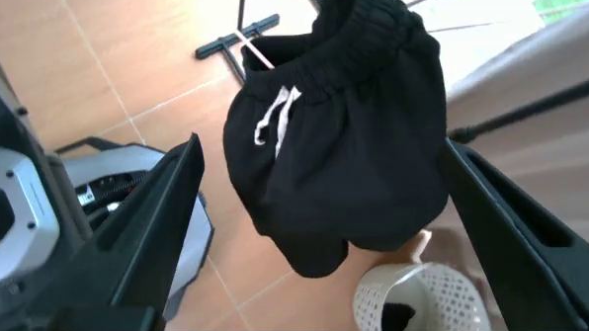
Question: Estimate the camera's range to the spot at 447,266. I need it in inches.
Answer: 49.1 in

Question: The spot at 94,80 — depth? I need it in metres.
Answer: 1.260 m

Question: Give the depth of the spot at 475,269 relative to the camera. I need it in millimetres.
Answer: 1168 mm

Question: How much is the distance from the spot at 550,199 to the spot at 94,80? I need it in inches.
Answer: 61.5 in

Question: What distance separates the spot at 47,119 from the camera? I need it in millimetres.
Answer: 1213 mm

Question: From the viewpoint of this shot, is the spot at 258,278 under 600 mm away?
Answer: no

